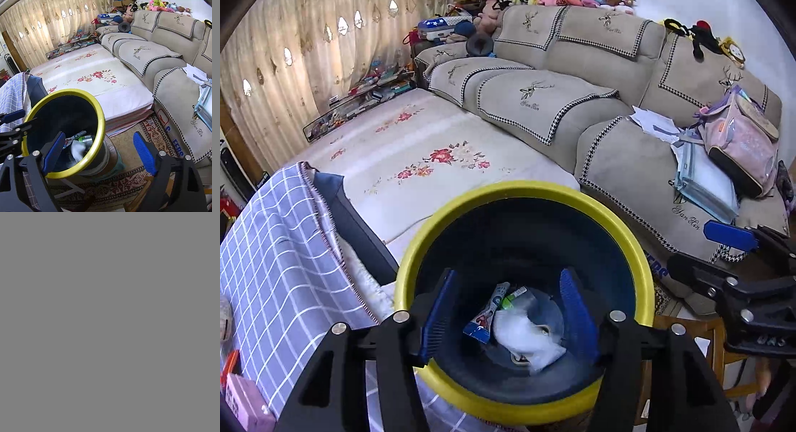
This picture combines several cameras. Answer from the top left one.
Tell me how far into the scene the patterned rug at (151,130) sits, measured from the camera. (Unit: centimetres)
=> 82.3
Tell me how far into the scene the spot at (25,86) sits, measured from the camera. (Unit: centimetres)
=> 31.5
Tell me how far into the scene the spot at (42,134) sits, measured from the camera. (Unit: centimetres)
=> 26.4
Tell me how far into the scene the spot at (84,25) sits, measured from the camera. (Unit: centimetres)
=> 190.0
